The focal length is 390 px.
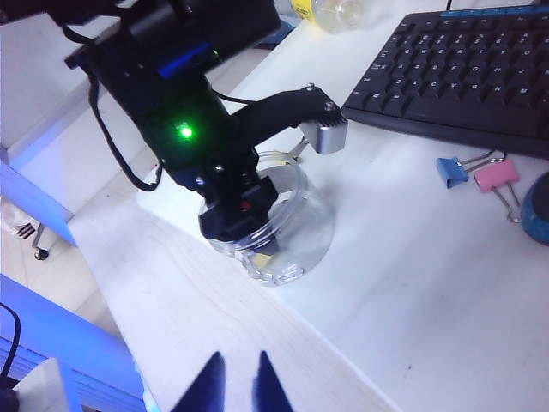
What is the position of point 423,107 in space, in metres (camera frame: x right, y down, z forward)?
(0.129, -0.087, 0.350)

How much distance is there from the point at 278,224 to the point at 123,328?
1.038ft

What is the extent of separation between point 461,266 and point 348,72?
0.310 meters

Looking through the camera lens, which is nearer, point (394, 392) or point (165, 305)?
point (394, 392)

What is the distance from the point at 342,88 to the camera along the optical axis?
0.477m

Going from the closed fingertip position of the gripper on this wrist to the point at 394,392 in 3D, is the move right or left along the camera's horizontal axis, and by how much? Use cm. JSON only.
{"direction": "right", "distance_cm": 7.9}

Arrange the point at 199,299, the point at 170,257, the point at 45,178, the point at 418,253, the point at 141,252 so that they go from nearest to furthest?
the point at 418,253 → the point at 199,299 → the point at 170,257 → the point at 141,252 → the point at 45,178

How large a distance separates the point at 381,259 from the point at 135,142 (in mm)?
641

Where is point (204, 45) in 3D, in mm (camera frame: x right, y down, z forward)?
(-44, -93, 229)

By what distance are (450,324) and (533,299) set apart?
4.9 cm

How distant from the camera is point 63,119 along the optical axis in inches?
27.79

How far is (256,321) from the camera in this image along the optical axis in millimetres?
399

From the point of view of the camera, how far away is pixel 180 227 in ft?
1.536

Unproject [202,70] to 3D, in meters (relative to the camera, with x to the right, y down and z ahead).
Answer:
(-0.048, -0.083, 0.243)

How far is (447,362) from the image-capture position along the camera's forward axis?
234 millimetres

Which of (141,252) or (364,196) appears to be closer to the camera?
(364,196)

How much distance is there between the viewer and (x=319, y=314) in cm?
29.9

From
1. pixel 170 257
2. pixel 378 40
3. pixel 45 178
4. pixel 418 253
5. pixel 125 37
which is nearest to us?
pixel 125 37

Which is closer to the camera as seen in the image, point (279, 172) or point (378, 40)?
point (279, 172)

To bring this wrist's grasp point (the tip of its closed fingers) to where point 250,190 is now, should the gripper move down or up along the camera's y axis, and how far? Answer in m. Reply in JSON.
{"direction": "up", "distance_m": 0.047}

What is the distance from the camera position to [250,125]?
0.896 ft

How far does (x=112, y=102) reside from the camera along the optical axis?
2.439 feet

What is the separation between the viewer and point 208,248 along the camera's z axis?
1.672 feet

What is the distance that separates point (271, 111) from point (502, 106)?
18.0cm

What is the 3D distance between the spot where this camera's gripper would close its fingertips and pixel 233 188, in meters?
0.178

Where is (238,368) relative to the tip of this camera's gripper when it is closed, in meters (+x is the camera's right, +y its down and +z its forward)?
(-0.031, 0.120, 0.280)

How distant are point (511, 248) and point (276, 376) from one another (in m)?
0.219
